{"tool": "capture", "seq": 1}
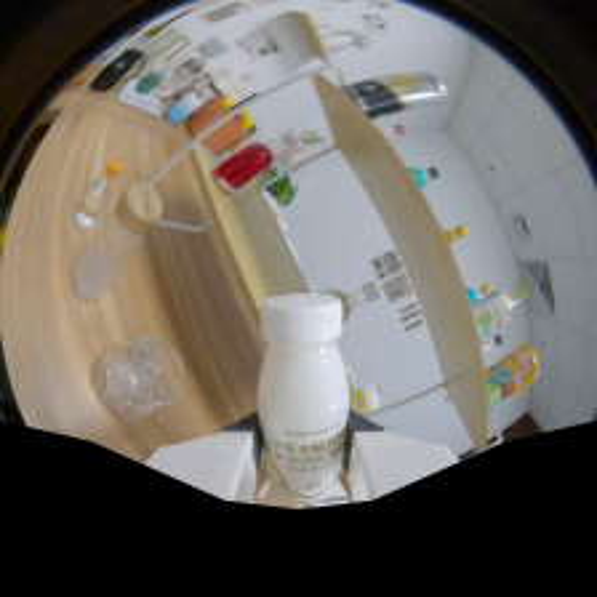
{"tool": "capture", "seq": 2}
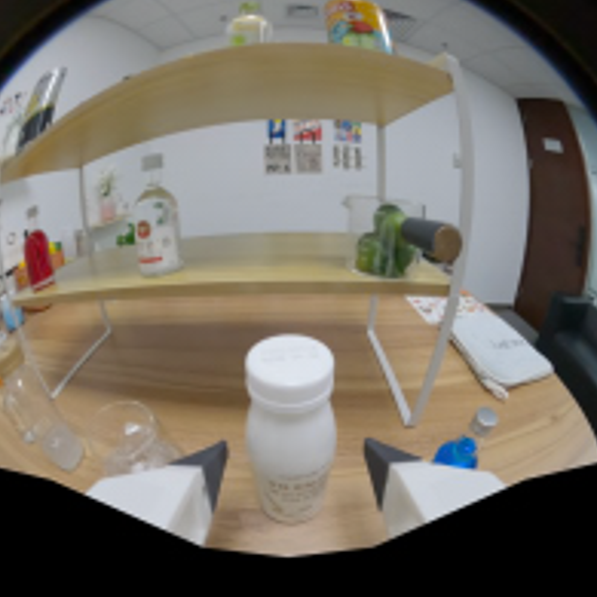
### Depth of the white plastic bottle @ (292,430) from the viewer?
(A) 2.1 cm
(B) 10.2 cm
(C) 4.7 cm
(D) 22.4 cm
(B)

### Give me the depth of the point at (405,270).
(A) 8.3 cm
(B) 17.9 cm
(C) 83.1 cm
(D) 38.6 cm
(B)

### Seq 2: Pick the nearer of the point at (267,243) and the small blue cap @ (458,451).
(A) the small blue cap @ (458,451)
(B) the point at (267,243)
(A)

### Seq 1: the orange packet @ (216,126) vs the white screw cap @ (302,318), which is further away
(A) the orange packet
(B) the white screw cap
(A)

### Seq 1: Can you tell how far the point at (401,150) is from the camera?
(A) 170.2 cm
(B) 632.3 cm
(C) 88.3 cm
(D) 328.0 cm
(A)

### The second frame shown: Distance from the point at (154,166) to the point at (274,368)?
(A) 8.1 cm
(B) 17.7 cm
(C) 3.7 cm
(B)

